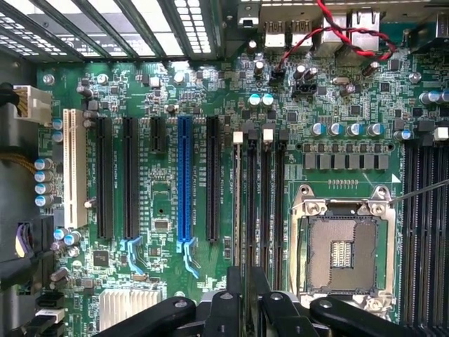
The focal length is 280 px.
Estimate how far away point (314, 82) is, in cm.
20.0
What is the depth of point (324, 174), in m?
0.203
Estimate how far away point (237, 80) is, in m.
0.204
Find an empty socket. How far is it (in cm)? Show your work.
Pixel: (344, 248)
Endpoints: (340, 291), (343, 217)
Size in pixels = √((343 − 340)² + (291 − 217)²) = 74 px
Physical size ≈ 5.6 cm
Distance from the camera = focal length × physical size / size in pixels = 280 × 5.6 / 74 = 21.2 cm
